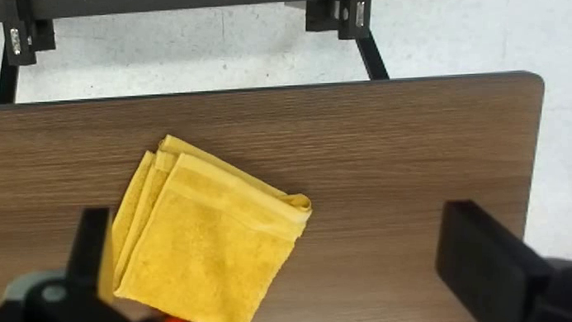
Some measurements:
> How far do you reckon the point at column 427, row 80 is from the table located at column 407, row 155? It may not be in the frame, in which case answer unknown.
Approx. 77 millimeters
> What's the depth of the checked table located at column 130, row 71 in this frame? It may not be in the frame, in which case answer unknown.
unknown
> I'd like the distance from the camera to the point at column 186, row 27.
Approx. 1270 millimeters
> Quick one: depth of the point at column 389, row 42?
Approx. 1351 millimeters
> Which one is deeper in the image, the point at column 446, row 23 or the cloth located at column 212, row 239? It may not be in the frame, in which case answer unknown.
The point at column 446, row 23
